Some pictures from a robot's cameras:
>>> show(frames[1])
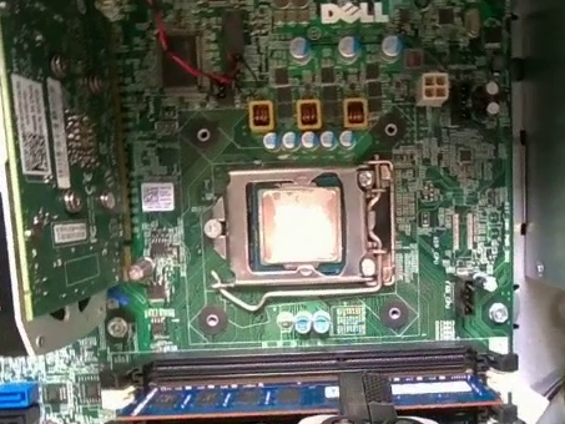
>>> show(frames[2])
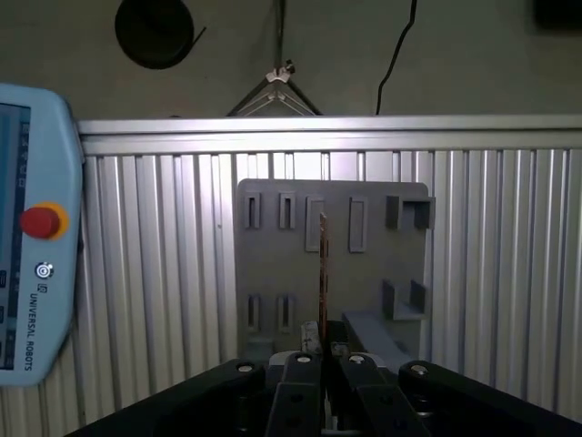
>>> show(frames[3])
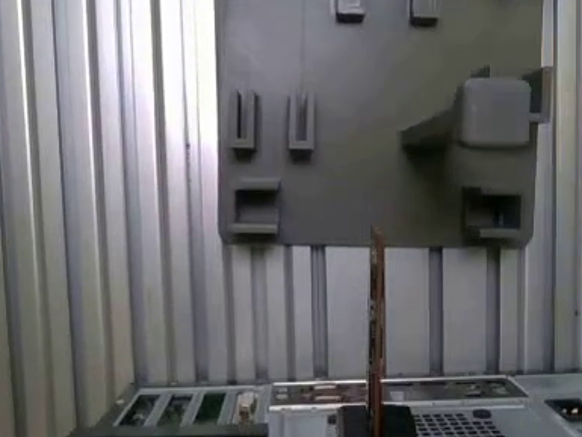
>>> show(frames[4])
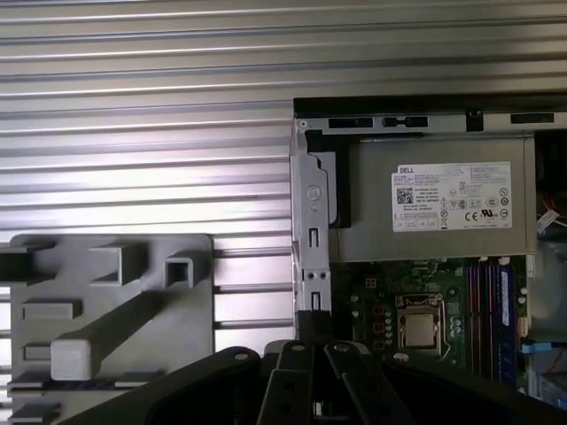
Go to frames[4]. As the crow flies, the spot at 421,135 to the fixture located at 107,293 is 342 mm.
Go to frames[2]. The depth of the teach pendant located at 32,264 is 346 mm.
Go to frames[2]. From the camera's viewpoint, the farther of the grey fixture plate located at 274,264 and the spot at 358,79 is the spot at 358,79.
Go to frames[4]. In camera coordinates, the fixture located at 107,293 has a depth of 373 mm.
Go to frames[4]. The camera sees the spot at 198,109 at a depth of 374 mm.
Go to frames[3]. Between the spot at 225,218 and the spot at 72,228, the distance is 100 mm.
